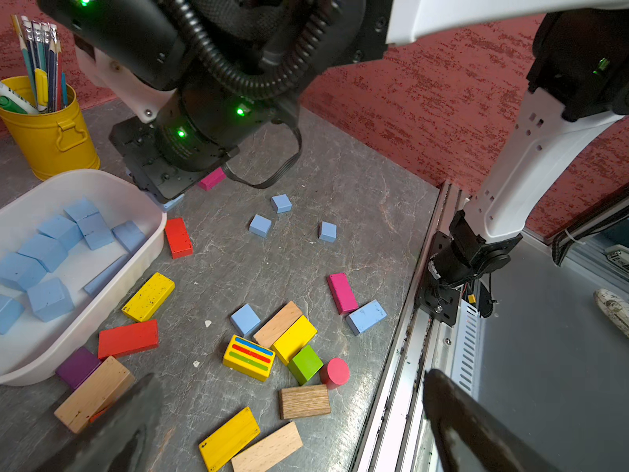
<question>Tell me the distance between the camera and the spot at pixel [261, 246]. Answer in a sentence.</question>
<answer>The z-distance from the camera to the spot at pixel [261, 246] is 0.445 metres.</answer>
<question>Give me the range from the camera to the spot at pixel [87, 62]. Answer in a sentence.</question>
<answer>By my estimate, the spot at pixel [87, 62] is 0.200 metres from the camera.</answer>
<question>nearer the camera? the spot at pixel [432, 311] or the spot at pixel [499, 62]
Answer in a sentence.</question>
<answer>Between the spot at pixel [432, 311] and the spot at pixel [499, 62], the lens is nearest to the spot at pixel [432, 311].</answer>
<question>What's the depth to the spot at pixel [295, 289]? Answer in a sentence.</question>
<answer>The distance between the lens and the spot at pixel [295, 289] is 0.419 metres.</answer>
